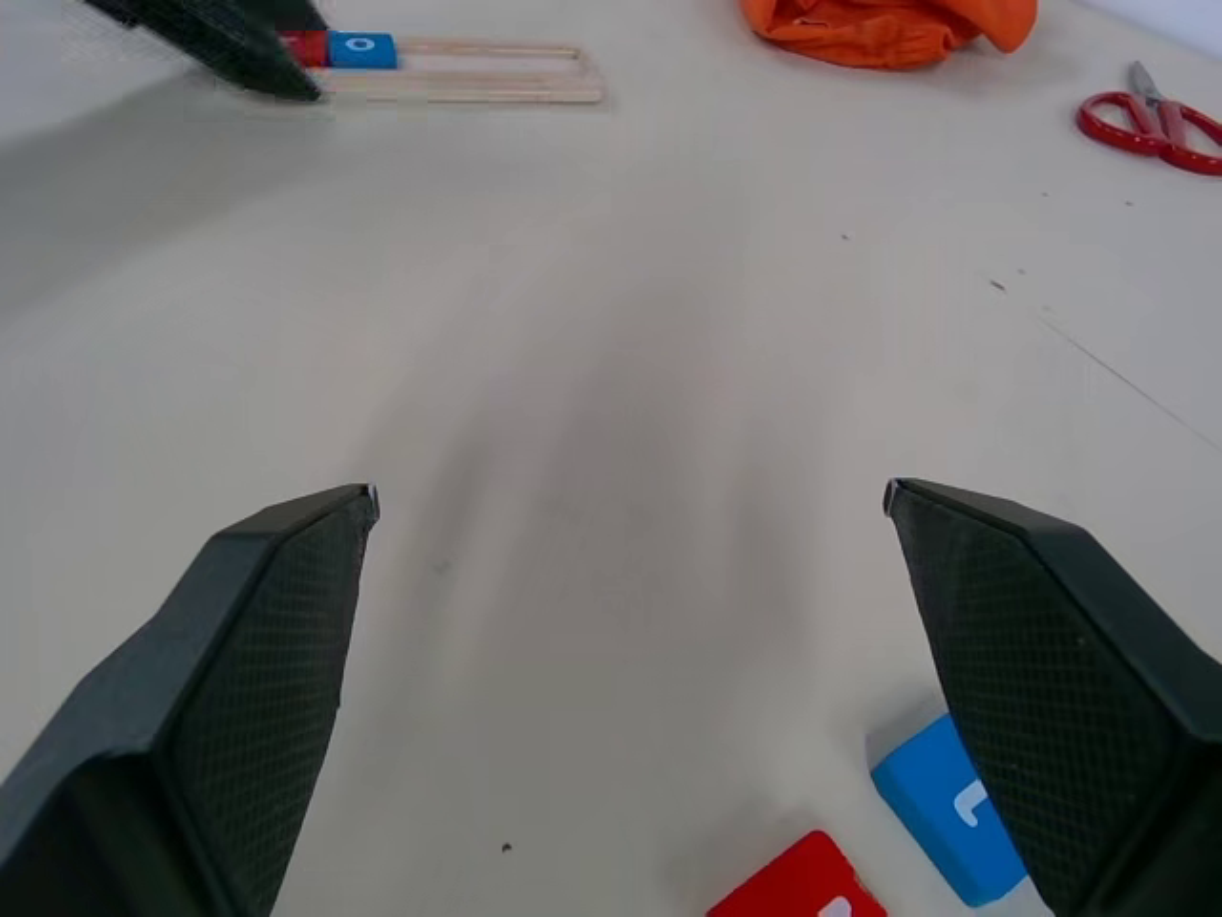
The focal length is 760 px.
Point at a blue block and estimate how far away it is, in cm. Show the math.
Pixel: (350, 48)
Opposite edges: (329, 49), (396, 49)
Apparent span = 396 - 329 = 67 px
Actual span: about 3.2 cm
Distance = focal length * actual span / apparent span = 760 * 3.2 / 67 = 36.3 cm
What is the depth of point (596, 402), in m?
0.240
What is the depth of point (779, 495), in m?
0.218
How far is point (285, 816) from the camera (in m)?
0.071
